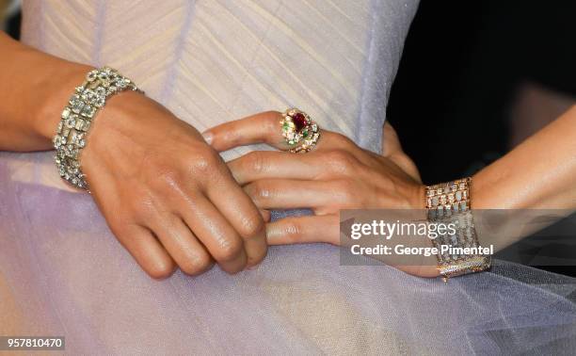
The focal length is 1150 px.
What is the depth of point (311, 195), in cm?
76.5
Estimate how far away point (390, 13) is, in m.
0.83
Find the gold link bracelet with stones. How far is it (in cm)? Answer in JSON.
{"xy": [84, 120], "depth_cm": 74.3}
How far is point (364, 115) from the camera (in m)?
0.81
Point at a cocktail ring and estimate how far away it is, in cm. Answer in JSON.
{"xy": [299, 131], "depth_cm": 77.2}
